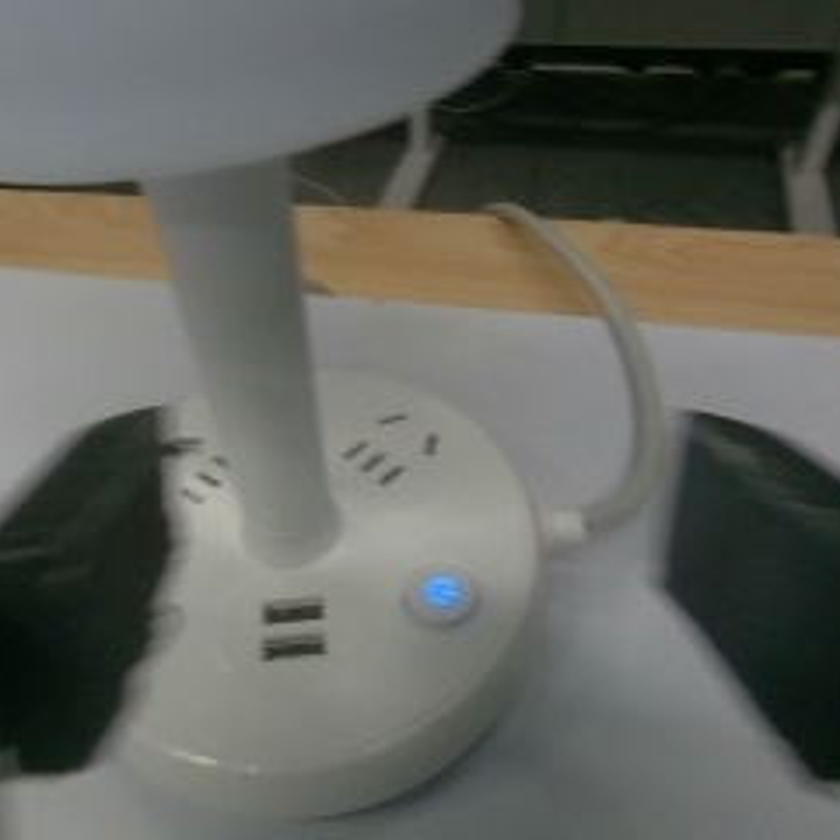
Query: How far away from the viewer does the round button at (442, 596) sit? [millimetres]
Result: 168 mm
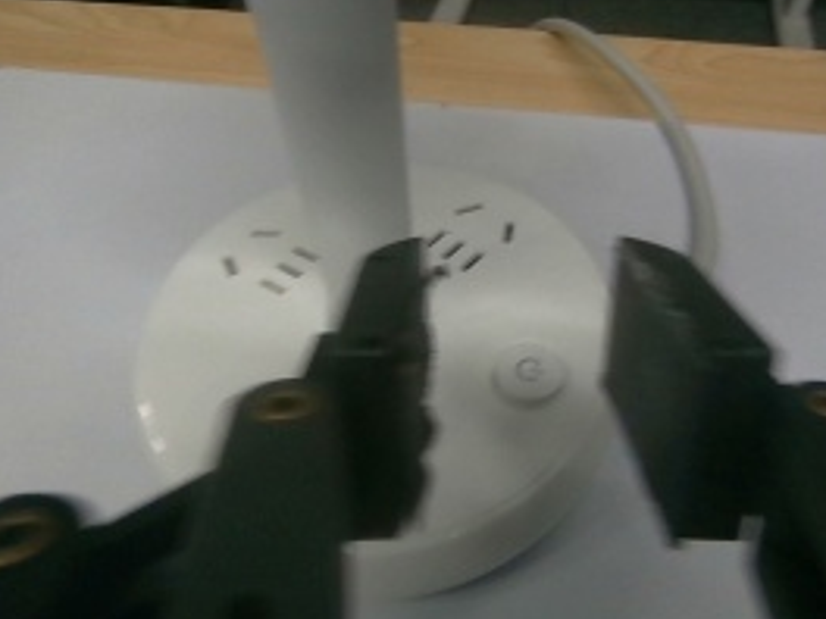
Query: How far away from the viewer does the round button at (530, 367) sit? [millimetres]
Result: 155 mm
